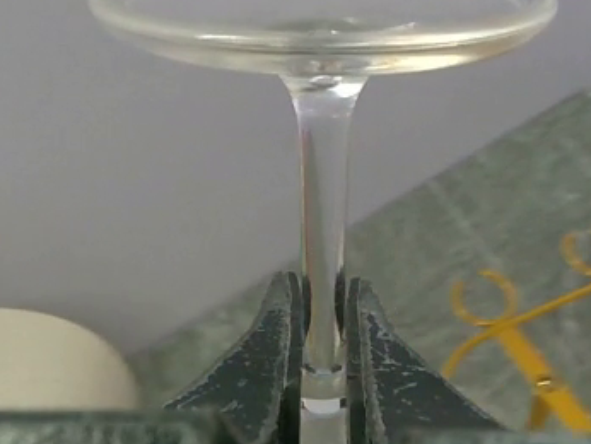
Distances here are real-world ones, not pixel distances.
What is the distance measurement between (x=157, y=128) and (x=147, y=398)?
29.0 cm

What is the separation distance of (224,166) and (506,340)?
39.9 centimetres

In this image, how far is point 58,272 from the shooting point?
2.073 feet

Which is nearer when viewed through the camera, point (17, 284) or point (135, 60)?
point (135, 60)

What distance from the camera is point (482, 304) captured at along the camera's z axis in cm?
75.0

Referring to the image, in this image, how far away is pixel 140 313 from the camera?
0.726 m

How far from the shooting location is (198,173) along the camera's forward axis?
0.660 metres

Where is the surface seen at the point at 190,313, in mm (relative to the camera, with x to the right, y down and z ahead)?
(-118, 104, 773)

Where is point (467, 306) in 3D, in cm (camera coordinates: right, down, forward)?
(19.5, 9.6, 75.1)

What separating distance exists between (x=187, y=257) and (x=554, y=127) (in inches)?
22.58

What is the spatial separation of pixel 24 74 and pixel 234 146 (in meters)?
0.217

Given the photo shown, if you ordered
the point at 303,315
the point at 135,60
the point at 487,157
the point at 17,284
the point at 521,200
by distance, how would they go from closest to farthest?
the point at 303,315
the point at 135,60
the point at 17,284
the point at 521,200
the point at 487,157

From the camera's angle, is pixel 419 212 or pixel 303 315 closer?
pixel 303 315

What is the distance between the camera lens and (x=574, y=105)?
984 mm

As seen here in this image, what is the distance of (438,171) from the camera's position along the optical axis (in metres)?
0.906

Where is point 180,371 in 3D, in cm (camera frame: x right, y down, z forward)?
(-12.3, 16.0, 73.0)

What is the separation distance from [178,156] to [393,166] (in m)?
0.310

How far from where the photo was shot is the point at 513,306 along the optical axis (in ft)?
2.441

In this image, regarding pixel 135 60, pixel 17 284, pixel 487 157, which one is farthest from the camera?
pixel 487 157

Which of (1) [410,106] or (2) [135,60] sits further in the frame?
(1) [410,106]

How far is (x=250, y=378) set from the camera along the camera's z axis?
9.2cm

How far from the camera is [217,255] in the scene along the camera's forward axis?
745mm

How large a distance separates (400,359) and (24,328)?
45.3 centimetres
